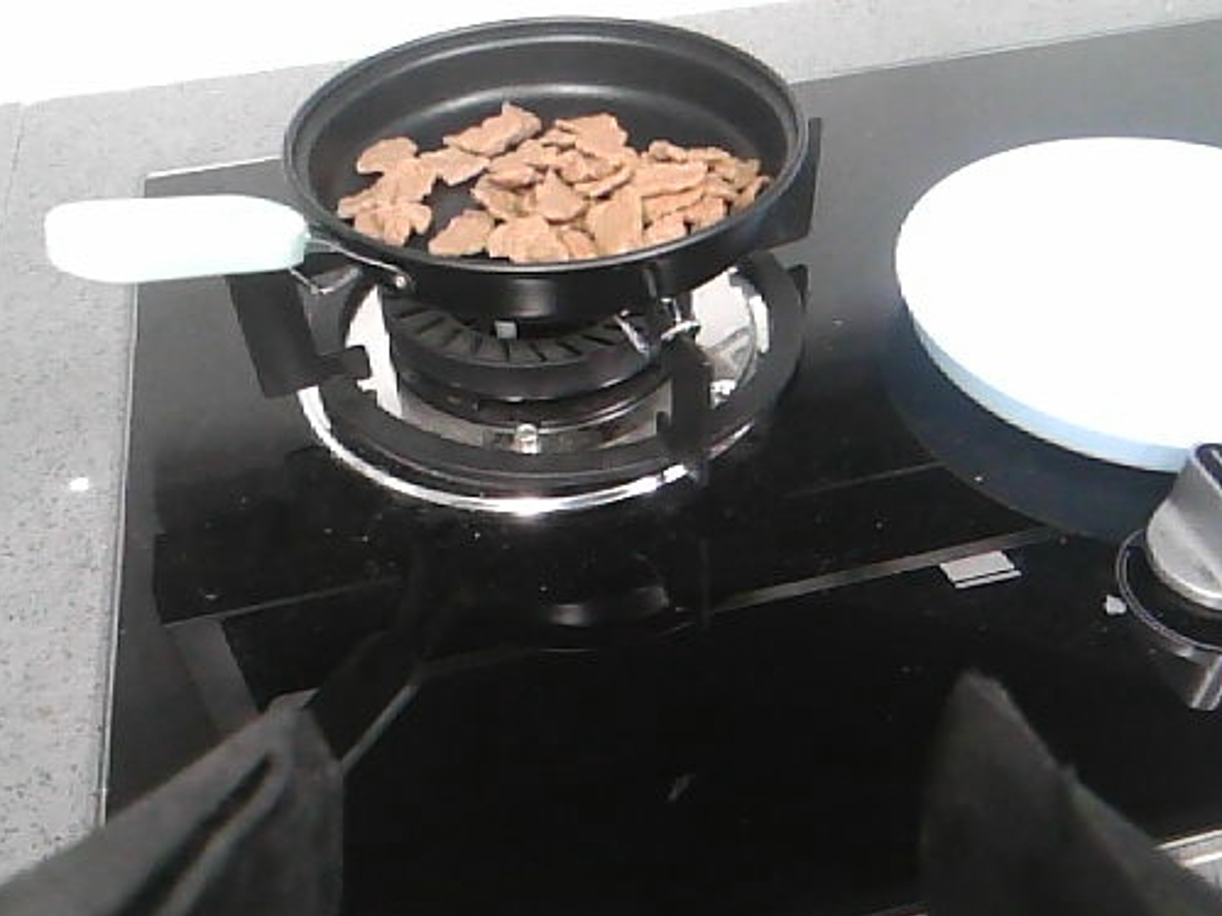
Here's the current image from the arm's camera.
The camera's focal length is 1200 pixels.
Would you need to subtract from the pale handle's x-coordinate to reach the centre's x?
a) yes
b) no
b

With 12 o'clock as straight ahead, which is closer to the direction of the pale handle for a viewer in front of the camera looking back at it: 3 o'clock or 9 o'clock?
a) 9 o'clock
b) 3 o'clock
b

